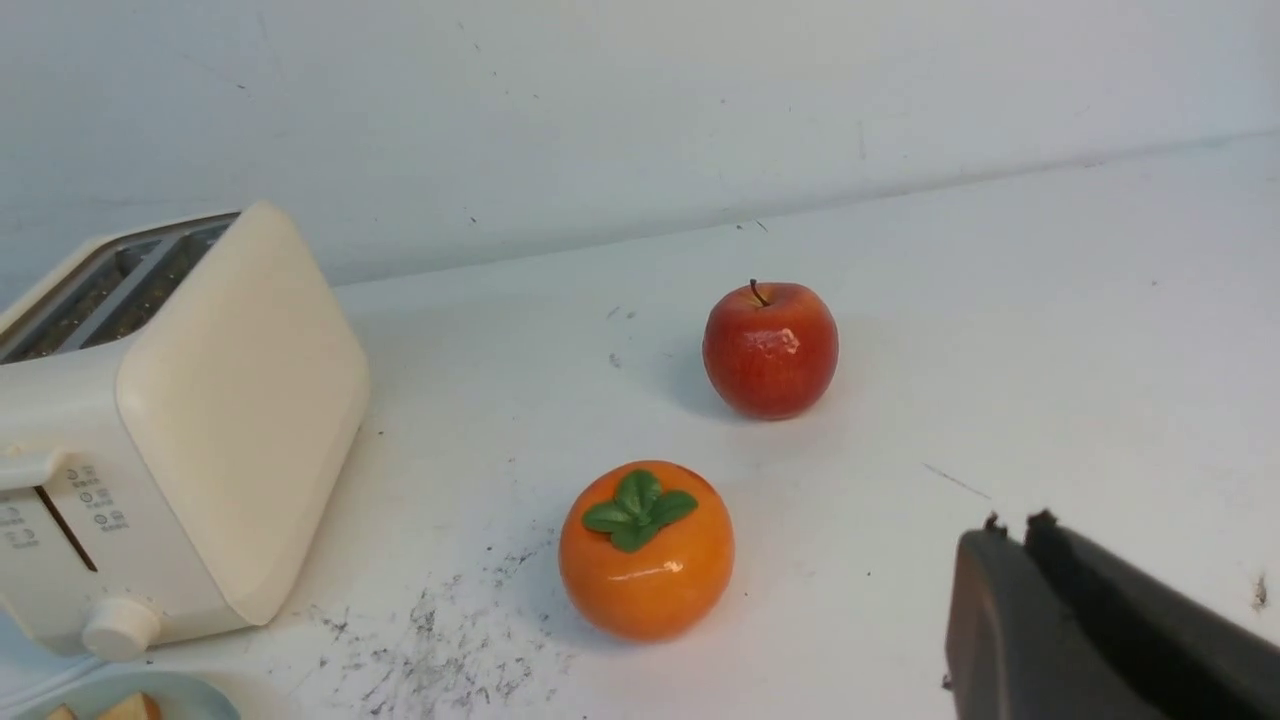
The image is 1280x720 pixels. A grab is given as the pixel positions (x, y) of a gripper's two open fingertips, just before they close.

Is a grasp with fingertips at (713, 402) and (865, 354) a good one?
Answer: No

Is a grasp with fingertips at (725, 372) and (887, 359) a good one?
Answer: No

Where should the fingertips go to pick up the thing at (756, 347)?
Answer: [[695, 352], [848, 344]]

